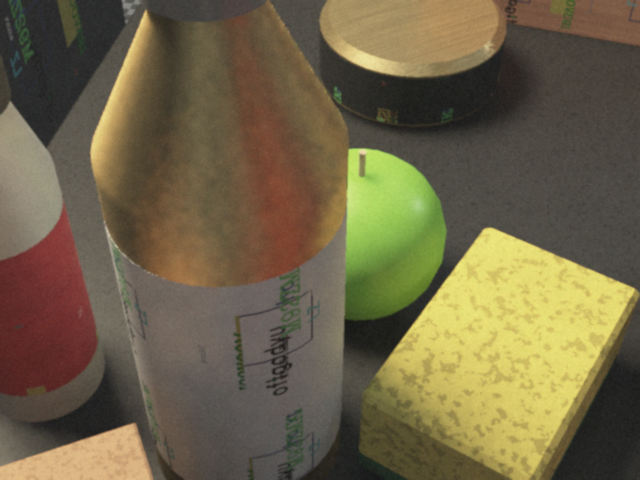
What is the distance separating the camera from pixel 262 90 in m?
0.202

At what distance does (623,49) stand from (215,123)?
334 millimetres

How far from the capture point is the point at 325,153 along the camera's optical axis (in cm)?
21.7

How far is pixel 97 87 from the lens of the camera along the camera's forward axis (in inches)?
17.90

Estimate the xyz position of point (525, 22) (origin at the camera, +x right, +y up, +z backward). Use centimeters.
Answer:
(10.5, 11.1, -48.9)

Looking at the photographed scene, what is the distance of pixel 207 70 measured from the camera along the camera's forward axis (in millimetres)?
196

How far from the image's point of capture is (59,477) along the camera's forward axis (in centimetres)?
23.3

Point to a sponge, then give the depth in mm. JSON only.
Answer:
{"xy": [495, 368], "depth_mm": 293}

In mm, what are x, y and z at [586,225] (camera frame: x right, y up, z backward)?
(108, 6, -391)

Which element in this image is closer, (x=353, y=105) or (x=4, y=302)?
(x=4, y=302)

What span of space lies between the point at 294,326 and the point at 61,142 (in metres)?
0.225

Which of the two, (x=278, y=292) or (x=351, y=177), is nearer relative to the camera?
(x=278, y=292)

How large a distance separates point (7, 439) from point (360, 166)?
0.149m

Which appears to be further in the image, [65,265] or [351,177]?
[351,177]

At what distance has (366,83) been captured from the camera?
1.375 feet

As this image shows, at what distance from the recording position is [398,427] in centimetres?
28.5

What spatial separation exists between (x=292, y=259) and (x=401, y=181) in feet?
0.369

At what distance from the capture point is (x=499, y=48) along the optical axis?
1.394 feet
